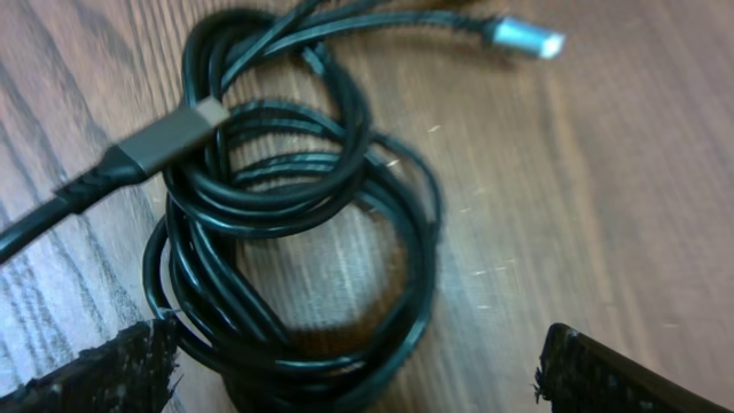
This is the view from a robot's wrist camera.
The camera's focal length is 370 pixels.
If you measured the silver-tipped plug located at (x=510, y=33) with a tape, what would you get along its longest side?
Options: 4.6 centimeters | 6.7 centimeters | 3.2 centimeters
3.2 centimeters
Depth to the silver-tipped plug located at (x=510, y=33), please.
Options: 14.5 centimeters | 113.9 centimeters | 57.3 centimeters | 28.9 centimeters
14.5 centimeters
